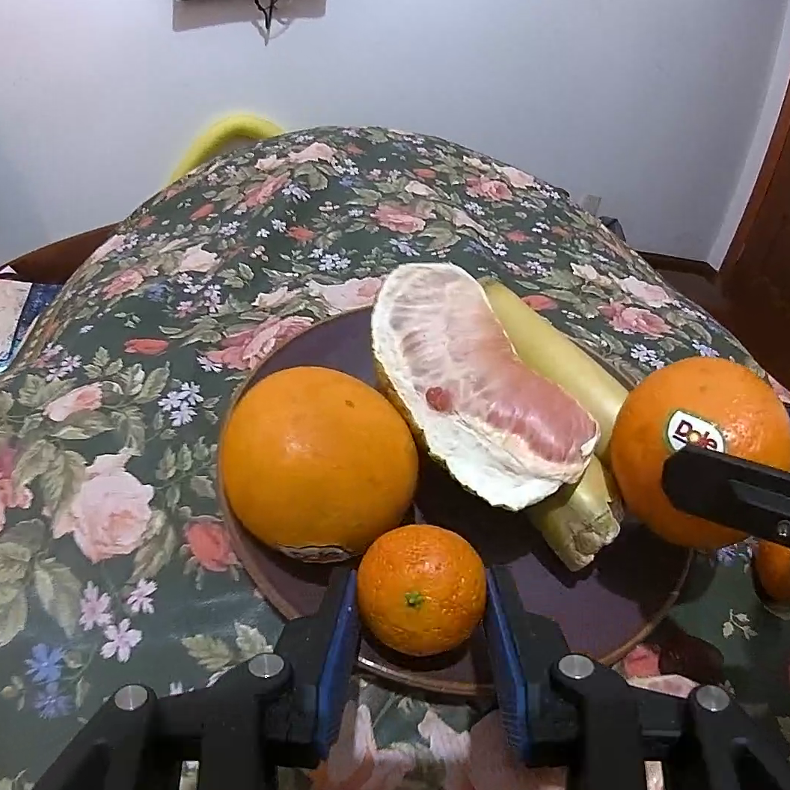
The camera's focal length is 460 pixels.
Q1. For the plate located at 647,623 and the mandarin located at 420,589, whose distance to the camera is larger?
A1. plate

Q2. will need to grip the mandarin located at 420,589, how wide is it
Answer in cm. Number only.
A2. 3.1

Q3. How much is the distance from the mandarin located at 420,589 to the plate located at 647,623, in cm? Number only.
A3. 8.7

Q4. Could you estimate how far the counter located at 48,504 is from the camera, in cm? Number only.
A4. 13.4

